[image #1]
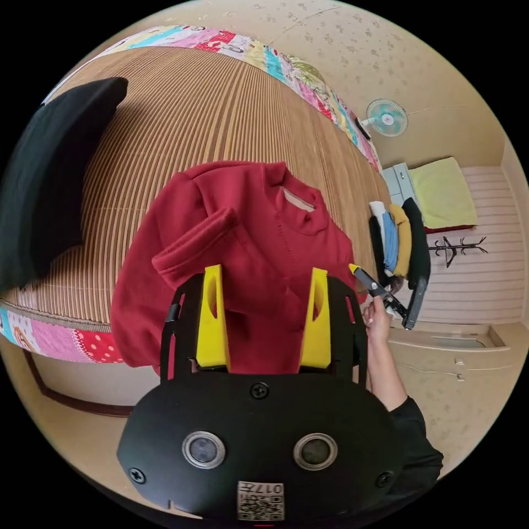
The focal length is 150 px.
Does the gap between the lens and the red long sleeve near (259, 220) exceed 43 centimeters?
nope
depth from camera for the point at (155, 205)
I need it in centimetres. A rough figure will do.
17
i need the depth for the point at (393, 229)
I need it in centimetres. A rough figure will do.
61
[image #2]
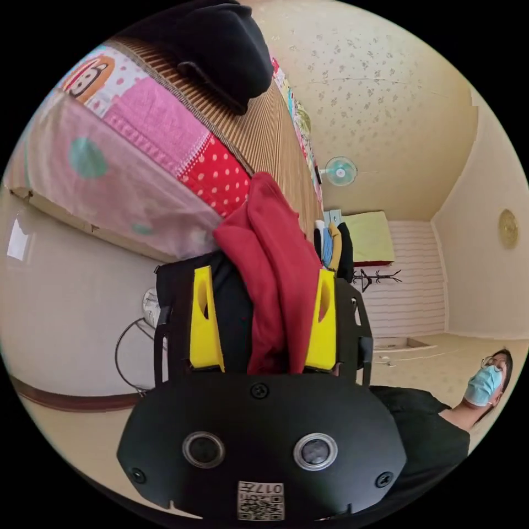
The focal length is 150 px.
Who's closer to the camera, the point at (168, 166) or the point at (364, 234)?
point at (168, 166)
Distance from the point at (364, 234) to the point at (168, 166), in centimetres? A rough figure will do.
357
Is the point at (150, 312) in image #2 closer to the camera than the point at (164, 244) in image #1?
nope
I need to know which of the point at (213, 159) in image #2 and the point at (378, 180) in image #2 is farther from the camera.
point at (378, 180) in image #2
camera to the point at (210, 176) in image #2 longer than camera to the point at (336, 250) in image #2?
nope
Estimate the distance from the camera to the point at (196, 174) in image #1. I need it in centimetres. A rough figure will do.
20
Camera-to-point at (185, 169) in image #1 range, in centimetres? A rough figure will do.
21
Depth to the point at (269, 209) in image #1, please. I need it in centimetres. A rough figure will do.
27
